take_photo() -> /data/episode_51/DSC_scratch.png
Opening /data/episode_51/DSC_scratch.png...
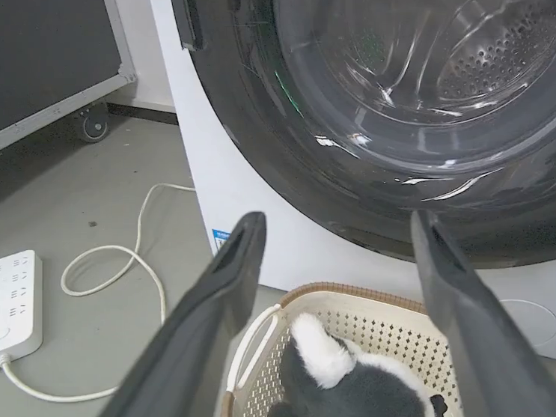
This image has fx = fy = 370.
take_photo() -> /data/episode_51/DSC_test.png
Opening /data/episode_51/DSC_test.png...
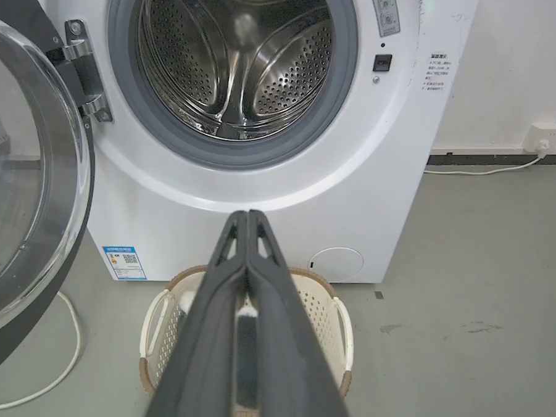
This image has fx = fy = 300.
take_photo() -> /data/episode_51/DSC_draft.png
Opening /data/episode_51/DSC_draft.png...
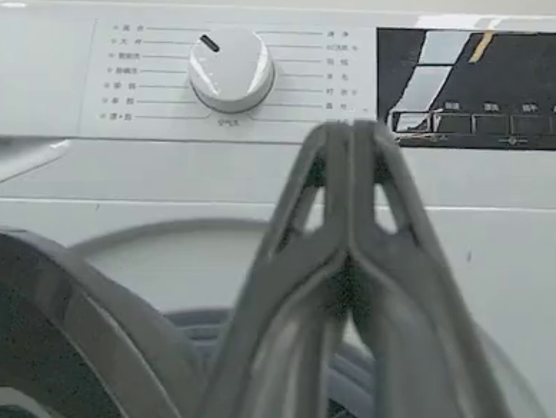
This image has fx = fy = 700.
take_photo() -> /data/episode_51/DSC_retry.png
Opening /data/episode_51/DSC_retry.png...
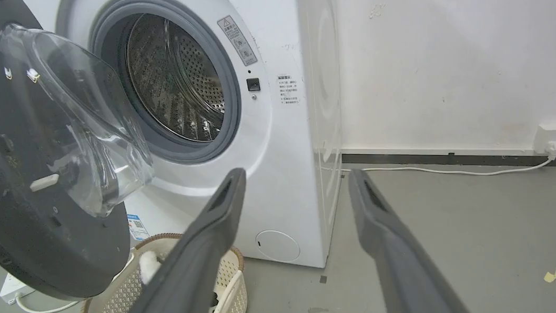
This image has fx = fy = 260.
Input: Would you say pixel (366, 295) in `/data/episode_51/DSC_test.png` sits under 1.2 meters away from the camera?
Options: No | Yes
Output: Yes
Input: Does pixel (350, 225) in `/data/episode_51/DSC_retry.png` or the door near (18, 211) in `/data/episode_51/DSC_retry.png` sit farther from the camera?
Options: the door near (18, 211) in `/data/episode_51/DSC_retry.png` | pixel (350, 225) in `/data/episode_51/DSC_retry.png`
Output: pixel (350, 225) in `/data/episode_51/DSC_retry.png`
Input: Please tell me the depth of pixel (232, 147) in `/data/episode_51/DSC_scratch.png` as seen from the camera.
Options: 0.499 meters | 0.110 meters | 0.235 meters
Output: 0.499 meters
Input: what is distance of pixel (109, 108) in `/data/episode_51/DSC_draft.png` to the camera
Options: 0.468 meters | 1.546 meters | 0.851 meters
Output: 0.468 meters
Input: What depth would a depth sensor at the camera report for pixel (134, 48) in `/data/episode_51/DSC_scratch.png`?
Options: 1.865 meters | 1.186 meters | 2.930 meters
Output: 1.186 meters
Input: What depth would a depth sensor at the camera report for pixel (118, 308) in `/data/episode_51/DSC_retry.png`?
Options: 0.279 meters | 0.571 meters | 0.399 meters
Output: 0.571 meters
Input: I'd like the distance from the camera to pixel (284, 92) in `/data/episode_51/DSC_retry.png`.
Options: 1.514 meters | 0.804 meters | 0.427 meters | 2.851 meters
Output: 0.427 meters
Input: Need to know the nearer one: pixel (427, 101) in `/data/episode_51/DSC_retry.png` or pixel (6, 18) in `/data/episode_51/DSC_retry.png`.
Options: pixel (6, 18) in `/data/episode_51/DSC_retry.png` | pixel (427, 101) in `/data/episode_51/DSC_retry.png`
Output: pixel (6, 18) in `/data/episode_51/DSC_retry.png`
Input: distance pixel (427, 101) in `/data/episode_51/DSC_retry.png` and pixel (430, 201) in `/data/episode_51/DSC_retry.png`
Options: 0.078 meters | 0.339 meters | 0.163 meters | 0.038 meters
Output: 0.339 meters
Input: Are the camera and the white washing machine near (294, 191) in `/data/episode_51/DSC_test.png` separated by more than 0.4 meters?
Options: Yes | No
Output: Yes
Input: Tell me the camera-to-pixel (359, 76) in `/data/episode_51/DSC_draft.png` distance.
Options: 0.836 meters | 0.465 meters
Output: 0.465 meters
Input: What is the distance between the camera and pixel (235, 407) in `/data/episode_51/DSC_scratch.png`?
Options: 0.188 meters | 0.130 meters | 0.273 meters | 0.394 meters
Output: 0.394 meters
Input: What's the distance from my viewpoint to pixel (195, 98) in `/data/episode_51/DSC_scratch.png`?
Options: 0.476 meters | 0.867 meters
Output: 0.476 meters
